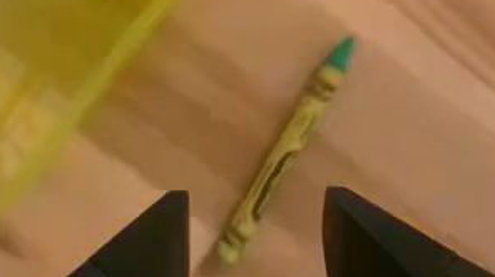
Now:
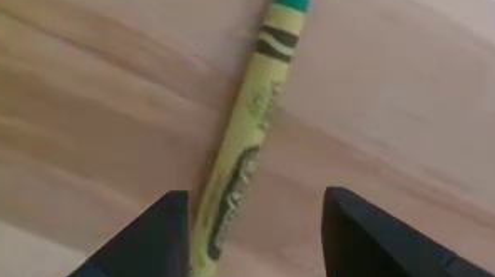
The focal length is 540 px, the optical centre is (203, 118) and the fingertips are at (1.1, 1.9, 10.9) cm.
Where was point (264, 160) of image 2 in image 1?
[299, 163]
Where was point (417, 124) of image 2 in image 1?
[410, 161]
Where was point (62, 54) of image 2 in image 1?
[188, 71]
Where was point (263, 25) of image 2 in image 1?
[314, 77]
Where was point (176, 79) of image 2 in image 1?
[253, 100]
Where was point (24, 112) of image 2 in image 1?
[159, 102]
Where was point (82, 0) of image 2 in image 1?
[206, 42]
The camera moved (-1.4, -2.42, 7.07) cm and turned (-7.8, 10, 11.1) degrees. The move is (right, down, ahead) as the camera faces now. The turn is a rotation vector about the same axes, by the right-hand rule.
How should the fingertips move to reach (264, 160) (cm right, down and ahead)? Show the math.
In image 1: (299, 163)
Lens distortion: small
With the camera's turn undone = (299, 163) rotated by (7.8, -10, -11.1) degrees = (204, 80)
Shift in y = 80 - 160 = -80 px
Pixels from centre = 80 - 118 = -38 px
Depth = (focal length * move down - pixels from centre * move ahead) / shift = (540 * (-2.42) - (-38) * 7.07) / (-80) = (-1306.8 - (-268.66)) / (-80) = -1038.14 / (-80) = 13.0 cm
Right of the camera = (x - centre x) * depth / focal length = (264 - 203) * 13.0 / 540 = 1.5 cm
Down from the camera = (y - centre y) * depth / focal length = (160 - 118) * 13.0 / 540 = 1.0 cm
Offset = (right, down, depth) - fingertips = (1.5, 1.0, 13.0) - (1.1, 1.9, 10.9) = (0.4, -0.9, 2.1) cm
Between the fingers? no
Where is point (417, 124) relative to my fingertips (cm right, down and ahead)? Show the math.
In image 1: (410, 161)
Lens distortion: small
With the camera's turn undone = (410, 161) rotated by (7.8, -10, -11.1) degrees = (306, 57)
Shift in x = 306 - 417 = -111 px
Pixels from centre = 306 - 203 = 103 px
Depth = (focal length * move right - pixels from centre * move ahead) / shift = (540 * (-1.4) - 103 * 7.07) / (-111) = (-756 - 728.21) / (-111) = -1484.21 / (-111) = 13.4 cm
Right of the camera = (x - centre x) * depth / focal length = (417 - 203) * 13.4 / 540 = 5.3 cm
Down from the camera = (y - centre y) * depth / focal length = (124 - 118) * 13.4 / 540 = 0.1 cm
Offset = (right, down, depth) - fingertips = (5.3, 0.1, 13.4) - (1.1, 1.9, 10.9) = (4.2, -1.8, 2.5) cm
Between the fingers? no
